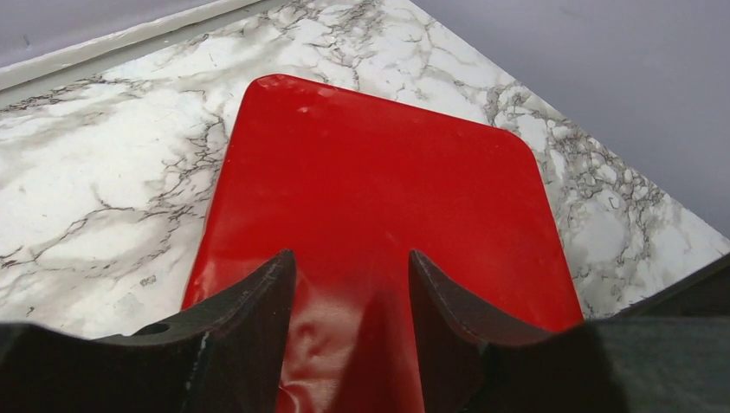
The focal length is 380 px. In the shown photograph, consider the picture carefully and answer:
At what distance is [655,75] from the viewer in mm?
401

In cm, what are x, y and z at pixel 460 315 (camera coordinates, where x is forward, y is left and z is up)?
(8.3, -2.1, -2.4)

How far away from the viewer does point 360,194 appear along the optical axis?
7.32 inches

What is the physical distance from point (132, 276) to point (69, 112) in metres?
0.119

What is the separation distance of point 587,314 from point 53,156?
0.375 meters

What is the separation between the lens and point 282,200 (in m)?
0.172

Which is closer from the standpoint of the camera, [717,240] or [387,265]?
[387,265]

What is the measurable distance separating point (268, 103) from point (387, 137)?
0.220 feet

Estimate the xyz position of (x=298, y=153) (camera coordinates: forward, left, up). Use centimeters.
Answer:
(18.8, 3.3, 2.6)

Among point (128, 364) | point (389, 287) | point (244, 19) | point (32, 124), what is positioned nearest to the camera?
point (128, 364)

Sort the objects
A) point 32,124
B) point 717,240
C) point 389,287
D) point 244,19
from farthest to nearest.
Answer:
point 717,240 > point 244,19 > point 32,124 > point 389,287

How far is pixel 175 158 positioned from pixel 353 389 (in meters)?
0.182

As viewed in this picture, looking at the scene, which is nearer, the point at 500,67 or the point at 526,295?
the point at 526,295

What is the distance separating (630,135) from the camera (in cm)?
44.4

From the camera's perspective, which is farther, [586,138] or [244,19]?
[586,138]

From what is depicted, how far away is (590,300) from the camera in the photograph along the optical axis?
29.4 cm

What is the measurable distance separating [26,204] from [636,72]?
0.542 meters

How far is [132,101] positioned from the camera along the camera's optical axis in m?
0.251

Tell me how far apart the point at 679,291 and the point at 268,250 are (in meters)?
0.170

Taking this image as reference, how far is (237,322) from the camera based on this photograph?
0.082 meters

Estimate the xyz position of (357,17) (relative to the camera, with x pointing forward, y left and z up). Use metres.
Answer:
(0.401, 0.008, 0.201)

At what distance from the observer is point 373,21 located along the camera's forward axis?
40.7cm

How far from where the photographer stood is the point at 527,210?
0.714 ft
